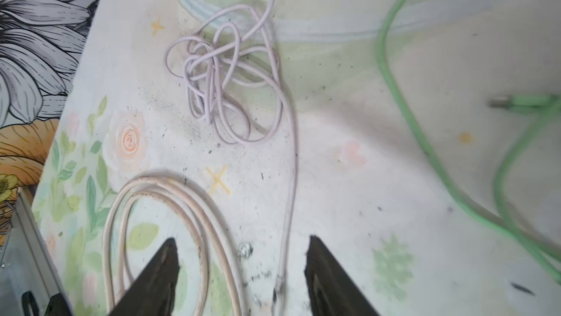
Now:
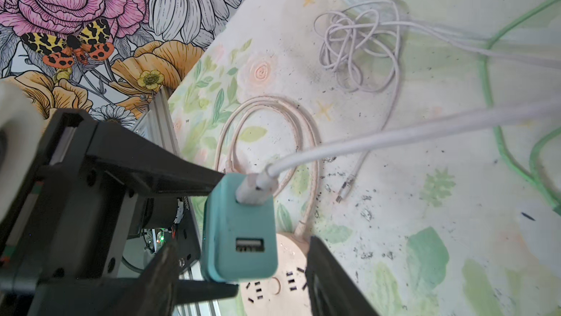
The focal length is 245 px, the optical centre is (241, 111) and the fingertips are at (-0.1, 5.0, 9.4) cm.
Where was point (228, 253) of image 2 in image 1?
out of view
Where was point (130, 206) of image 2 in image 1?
out of view
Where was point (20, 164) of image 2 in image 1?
out of view
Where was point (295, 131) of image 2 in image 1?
[189, 222]
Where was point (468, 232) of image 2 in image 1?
out of view
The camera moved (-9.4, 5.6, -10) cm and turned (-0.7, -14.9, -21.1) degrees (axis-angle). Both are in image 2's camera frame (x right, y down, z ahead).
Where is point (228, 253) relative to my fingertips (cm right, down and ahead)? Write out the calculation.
Match in image 1: out of view, so can't triangulate
Depth ≈ 9.8 cm
Right of the camera ≈ -0.5 cm
Down from the camera ≈ 5.3 cm
From the fingertips = (right, down, depth) − fingertips = (-0.5, 5.3, 9.8) − (-0.1, 5.0, 9.4) = (-0.4, 0.3, 0.4) cm
Between the fingers? yes
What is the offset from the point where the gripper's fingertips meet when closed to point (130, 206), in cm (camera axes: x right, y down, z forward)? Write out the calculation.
Match in image 1: out of view, so can't triangulate
Depth ≈ 15.8 cm
Right of the camera ≈ -7.2 cm
Down from the camera ≈ 5.7 cm
From the fingertips = (right, down, depth) − fingertips = (-7.2, 5.7, 15.8) − (-0.1, 5.0, 9.4) = (-7.1, 0.7, 6.4) cm
Between the fingers? no
